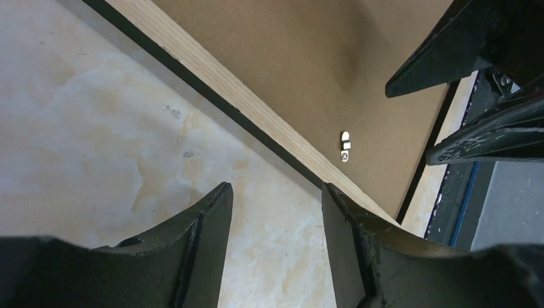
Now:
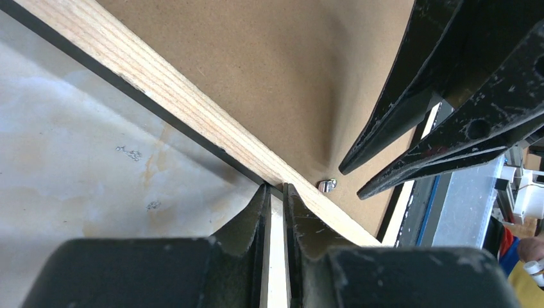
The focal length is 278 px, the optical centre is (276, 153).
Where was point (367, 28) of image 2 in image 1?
[374, 25]
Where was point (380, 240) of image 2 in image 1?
[399, 226]
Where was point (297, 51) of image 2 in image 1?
[305, 41]
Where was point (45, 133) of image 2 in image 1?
[118, 90]
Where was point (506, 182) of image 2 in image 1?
out of view
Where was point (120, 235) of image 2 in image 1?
[162, 173]
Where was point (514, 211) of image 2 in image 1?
out of view
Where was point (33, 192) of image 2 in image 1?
[108, 130]
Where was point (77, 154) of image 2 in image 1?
[137, 107]
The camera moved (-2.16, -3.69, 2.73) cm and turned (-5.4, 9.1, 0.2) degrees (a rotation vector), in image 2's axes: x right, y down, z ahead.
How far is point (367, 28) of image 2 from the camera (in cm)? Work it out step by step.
Same point in image 1: (374, 25)
Lens distortion: small
With the camera's turn undone = (374, 25) rotated by (5.4, -9.1, -0.2) degrees = (330, -2)
Disparity in x = 330 - 367 = -37 px
Pixels from centre = 330 - 276 = 54 px
Depth = (focal length · move right - pixels from centre · move ahead) / disparity = (278 · (-2.16) - 54 · 2.73) / (-37) = (-600.48 - 147.42) / (-37) = -747.9 / (-37) = 20.2 cm
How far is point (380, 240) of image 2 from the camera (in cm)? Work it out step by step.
Same point in image 1: (399, 226)
Lens distortion: small
With the camera's turn undone = (399, 226) rotated by (5.4, -9.1, -0.2) degrees = (348, 195)
Disparity in y = 195 - 240 = -45 px
Pixels from centre = 195 - 153 = 42 px
Depth = (focal length · move down - pixels from centre · move ahead) / disparity = (278 · (-3.69) - 42 · 2.73) / (-45) = (-1025.82 - 114.66) / (-45) = -1140.48 / (-45) = 25.3 cm
